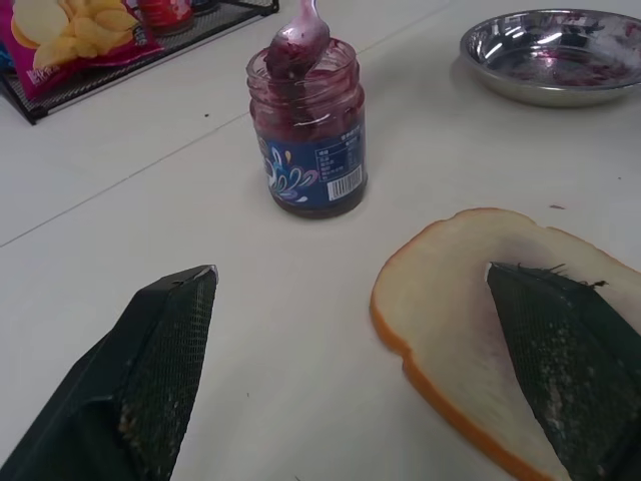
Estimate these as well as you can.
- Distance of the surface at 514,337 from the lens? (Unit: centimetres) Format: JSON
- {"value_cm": 9}
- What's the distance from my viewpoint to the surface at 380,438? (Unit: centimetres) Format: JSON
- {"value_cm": 14}
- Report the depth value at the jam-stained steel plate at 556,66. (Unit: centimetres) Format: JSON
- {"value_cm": 30}
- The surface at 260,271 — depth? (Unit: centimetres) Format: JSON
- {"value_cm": 20}
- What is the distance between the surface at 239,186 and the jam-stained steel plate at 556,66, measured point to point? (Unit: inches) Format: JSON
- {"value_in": 10}
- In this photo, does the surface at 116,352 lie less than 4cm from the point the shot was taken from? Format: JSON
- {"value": false}
